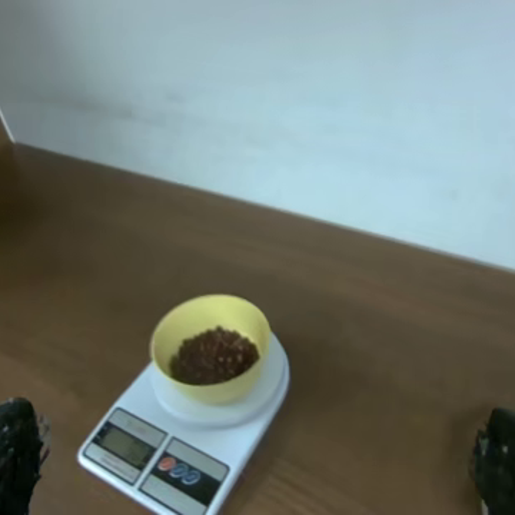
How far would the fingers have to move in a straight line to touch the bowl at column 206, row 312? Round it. 43 cm away.
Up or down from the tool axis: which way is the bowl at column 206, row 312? Go down.
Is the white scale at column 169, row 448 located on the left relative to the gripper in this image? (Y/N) Y.
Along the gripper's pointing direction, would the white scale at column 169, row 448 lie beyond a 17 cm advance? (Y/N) Y.
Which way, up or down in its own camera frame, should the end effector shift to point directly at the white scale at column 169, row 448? Looks like down.
